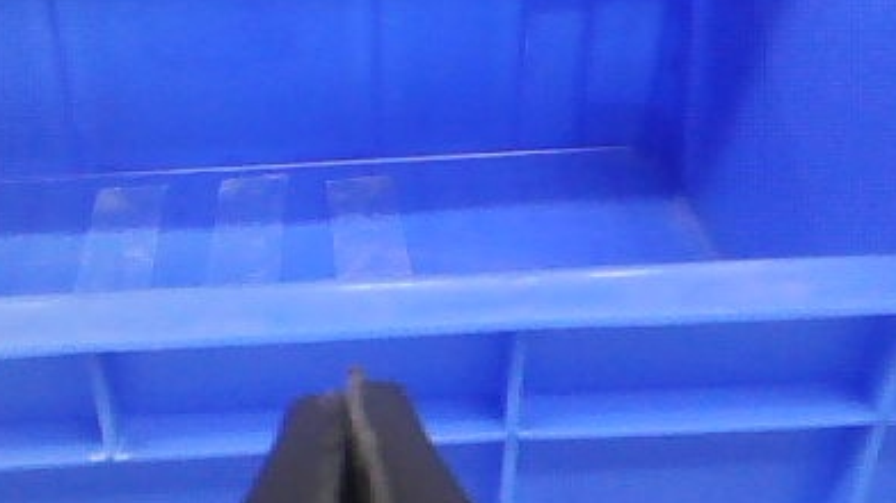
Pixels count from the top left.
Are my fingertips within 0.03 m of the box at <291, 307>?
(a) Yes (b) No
b
